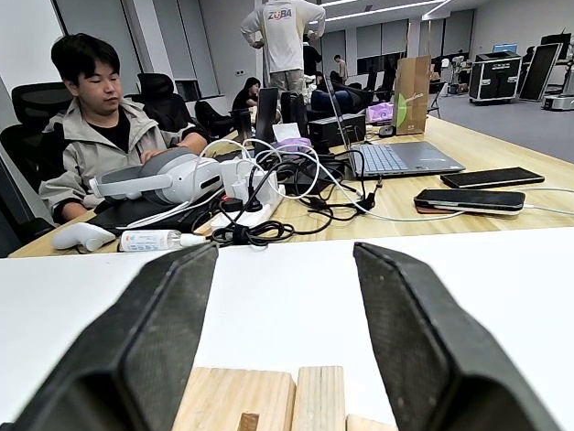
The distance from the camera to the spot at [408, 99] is 43.1 in.
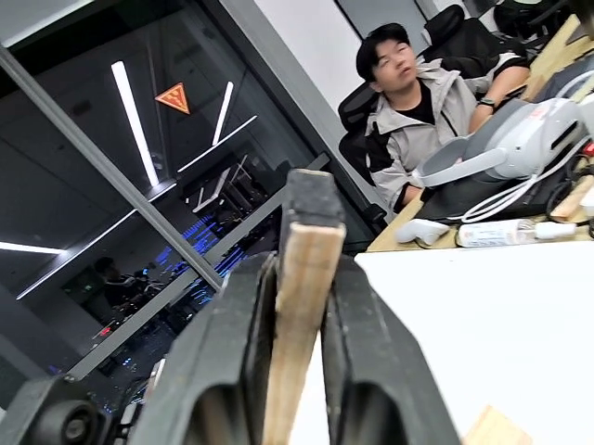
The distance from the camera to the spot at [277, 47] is 61.0 in.
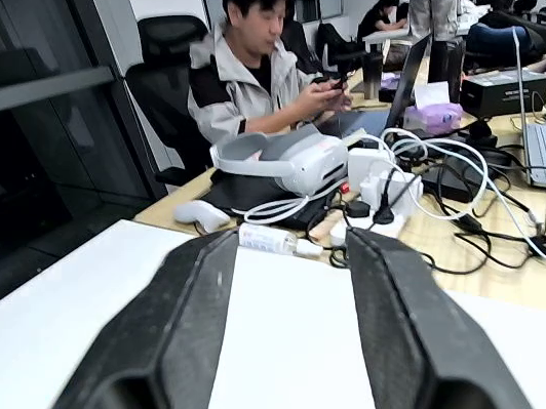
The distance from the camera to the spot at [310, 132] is 23.1 in.
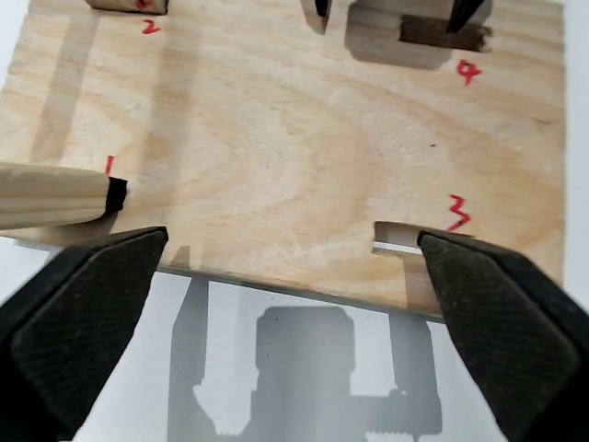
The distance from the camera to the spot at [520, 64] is 4.6 in.
